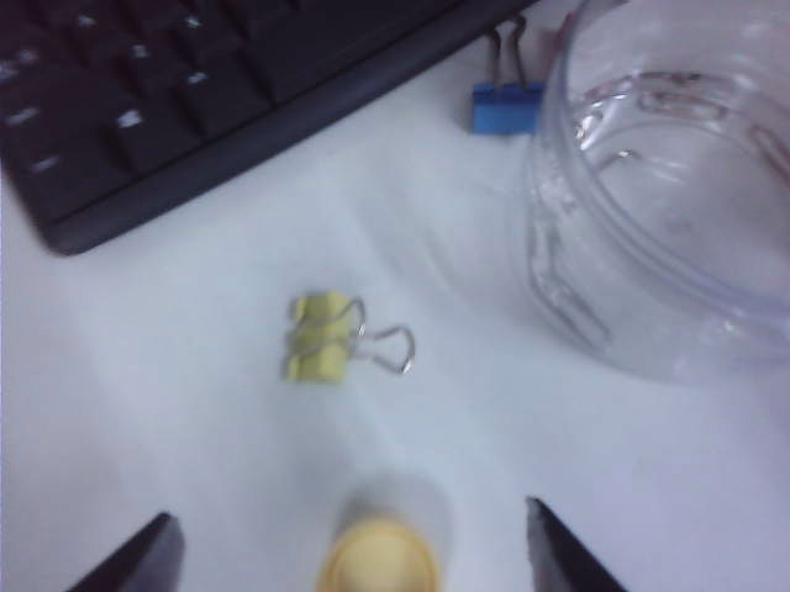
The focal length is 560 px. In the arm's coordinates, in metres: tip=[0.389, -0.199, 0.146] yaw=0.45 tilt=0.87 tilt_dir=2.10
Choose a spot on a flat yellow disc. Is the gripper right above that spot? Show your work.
Flat yellow disc: pixel (379, 563)
Going straight down, the gripper lands at: (389, 518)
Gap right in the image ~ -0.003 m
Gap up in the image ~ -0.011 m
Image right, in the arm's axes = (cos(yaw), sin(yaw)) = (cos(0.45), sin(0.45)) = (0.900, 0.435)
Image up, in the arm's axes = (-sin(yaw), cos(yaw)) = (-0.435, 0.900)
Move = gap right * image right + gap up * image up = -0.003 * (0.900, 0.435) + (-0.011) * (-0.435, 0.900) = (0.002, -0.011) m
Target = tip + move = (0.389, -0.199) + (0.002, -0.011) = (0.391, -0.210) m
Distance to move = sqrt(0.002**2 + (-0.011)**2) = 0.011 m
Lined up (within 0.02 m)? 0.011 < 0.02, so yes
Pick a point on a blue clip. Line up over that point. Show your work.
Blue clip: pixel (504, 106)
Going straight down, the gripper lands at: (389, 518)
Gap right in the image ~ 0.034 m
Gap up in the image ~ 0.129 m
Image right, in the arm's axes = (cos(yaw), sin(yaw)) = (cos(0.45), sin(0.45)) = (0.900, 0.435)
Image up, in the arm's axes = (-sin(yaw), cos(yaw)) = (-0.435, 0.900)
Move = gap right * image right + gap up * image up = 0.034 * (0.900, 0.435) + 0.129 * (-0.435, 0.900) = (-0.026, 0.131) m
Target = tip + move = (0.389, -0.199) + (-0.026, 0.131) = (0.363, -0.068) m
Distance to move = sqrt((-0.026)**2 + 0.131**2) = 0.134 m
Lined up to begin with (within 0.02 m)? 0.134 >= 0.02, so no
